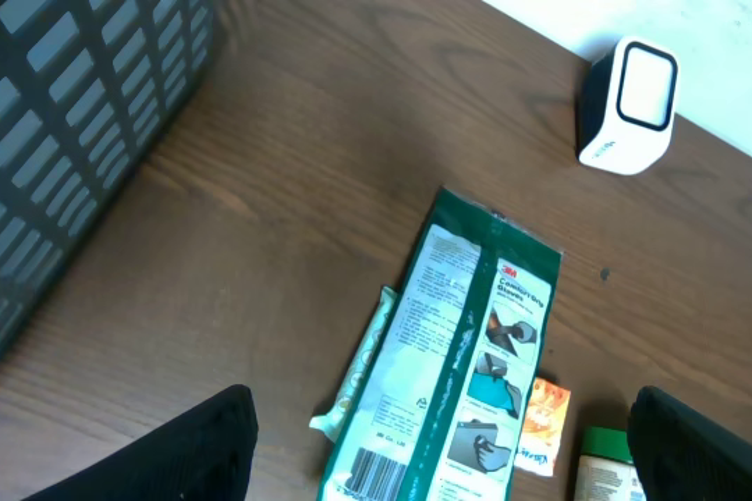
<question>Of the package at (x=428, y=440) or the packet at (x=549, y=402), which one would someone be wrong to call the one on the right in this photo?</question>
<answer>the package</answer>
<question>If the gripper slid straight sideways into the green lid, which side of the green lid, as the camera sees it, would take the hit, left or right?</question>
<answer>left</answer>
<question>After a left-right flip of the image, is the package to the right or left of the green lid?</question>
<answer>right</answer>
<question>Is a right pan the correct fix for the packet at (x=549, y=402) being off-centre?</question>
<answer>yes</answer>
